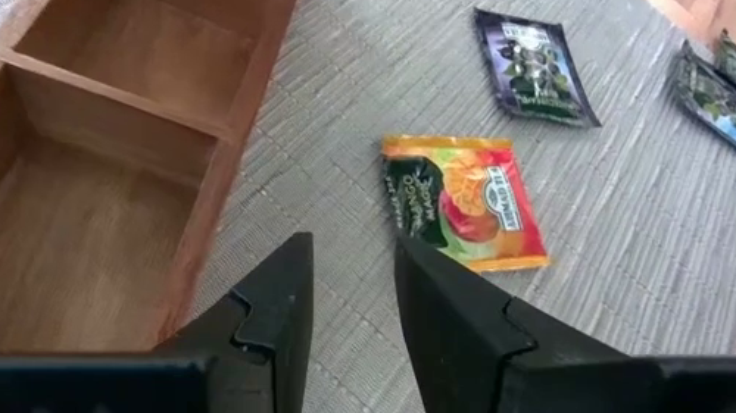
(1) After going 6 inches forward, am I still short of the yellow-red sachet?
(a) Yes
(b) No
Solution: (b) No
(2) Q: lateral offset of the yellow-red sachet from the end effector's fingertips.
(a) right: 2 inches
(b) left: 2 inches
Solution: (a) right: 2 inches
